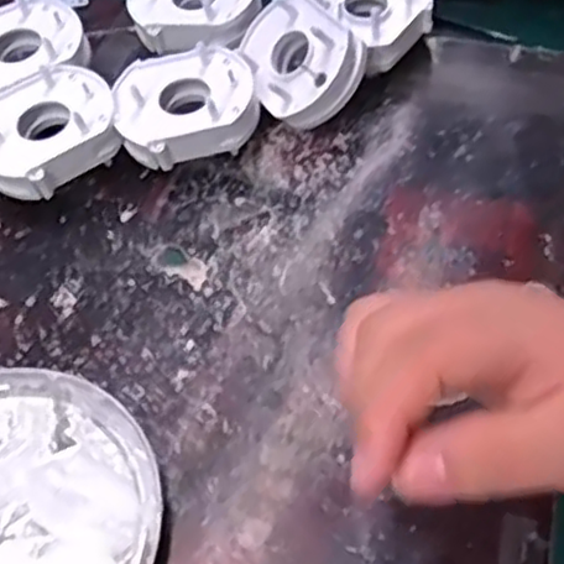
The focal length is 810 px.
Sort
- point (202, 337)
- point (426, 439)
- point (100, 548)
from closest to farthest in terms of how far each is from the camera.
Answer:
1. point (426, 439)
2. point (100, 548)
3. point (202, 337)

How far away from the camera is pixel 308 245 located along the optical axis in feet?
1.264

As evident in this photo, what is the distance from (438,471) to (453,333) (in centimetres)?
3.7

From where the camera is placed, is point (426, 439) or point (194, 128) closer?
point (426, 439)

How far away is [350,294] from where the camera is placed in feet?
1.229

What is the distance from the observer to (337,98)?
404mm

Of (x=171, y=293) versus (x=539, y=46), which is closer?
(x=171, y=293)

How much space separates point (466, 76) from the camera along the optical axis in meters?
0.435

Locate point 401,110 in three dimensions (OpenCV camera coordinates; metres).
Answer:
(0.064, -0.092, 0.428)

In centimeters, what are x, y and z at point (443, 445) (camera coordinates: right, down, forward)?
(4.3, 4.3, 21.6)

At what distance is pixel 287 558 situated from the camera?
309mm

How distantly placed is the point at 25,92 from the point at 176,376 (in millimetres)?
169

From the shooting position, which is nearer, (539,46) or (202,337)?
(202,337)

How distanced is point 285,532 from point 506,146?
221 mm

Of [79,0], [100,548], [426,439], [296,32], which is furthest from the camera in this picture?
[79,0]

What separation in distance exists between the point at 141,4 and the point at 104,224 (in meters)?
0.135

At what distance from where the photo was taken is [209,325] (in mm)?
368

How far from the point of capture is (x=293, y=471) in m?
0.325

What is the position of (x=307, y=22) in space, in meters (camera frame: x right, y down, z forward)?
(0.013, -0.135, 0.416)

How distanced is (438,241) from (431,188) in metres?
0.032

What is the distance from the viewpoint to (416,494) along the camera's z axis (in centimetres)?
21.6

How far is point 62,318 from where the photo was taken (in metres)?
0.379

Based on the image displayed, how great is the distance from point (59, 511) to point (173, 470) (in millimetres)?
44
